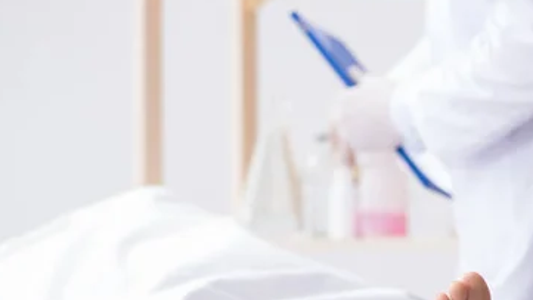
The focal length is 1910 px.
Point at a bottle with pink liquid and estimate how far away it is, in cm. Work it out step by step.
Position in the image: (381, 195)
Edge pixels: (380, 152), (383, 237)
Apparent size = √((383 - 380)² + (237 - 152)²) = 85 px
True size ≈ 14.7 cm
Distance = focal length × true size / apparent size = 1910 × 14.7 / 85 = 330.3 cm
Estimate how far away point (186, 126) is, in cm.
410.2
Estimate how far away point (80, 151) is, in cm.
415.6
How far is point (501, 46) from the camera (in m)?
2.357
